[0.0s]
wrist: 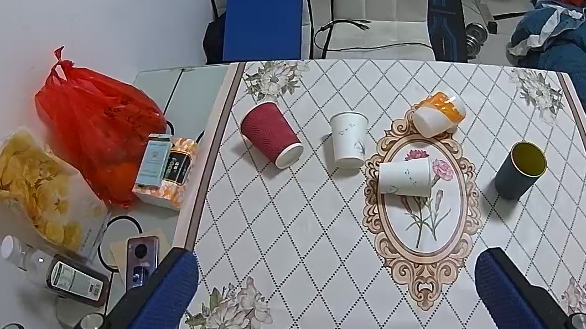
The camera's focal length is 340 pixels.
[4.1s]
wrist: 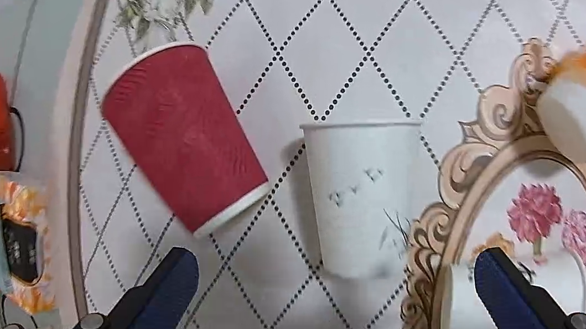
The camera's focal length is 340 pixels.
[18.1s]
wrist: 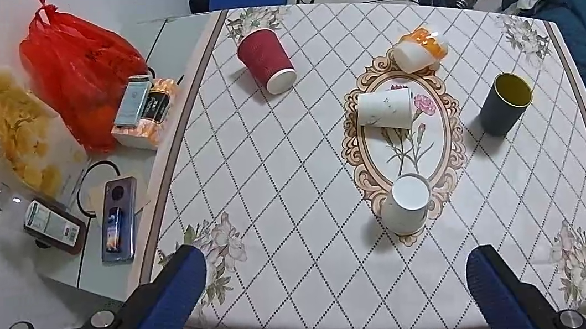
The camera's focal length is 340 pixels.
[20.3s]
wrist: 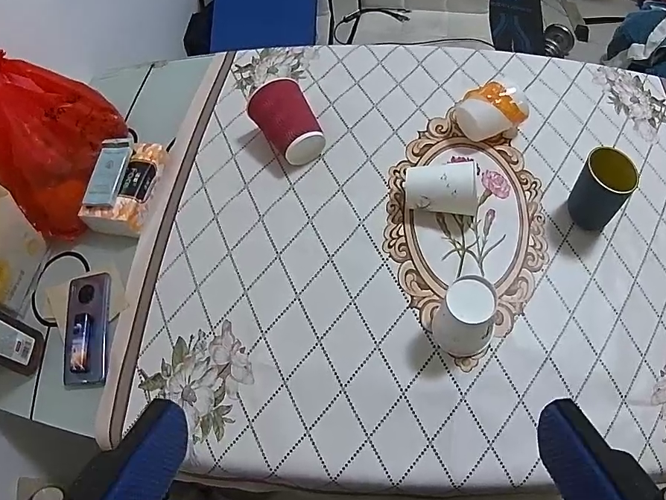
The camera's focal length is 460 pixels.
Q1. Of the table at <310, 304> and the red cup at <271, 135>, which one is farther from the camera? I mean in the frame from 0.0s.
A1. The red cup

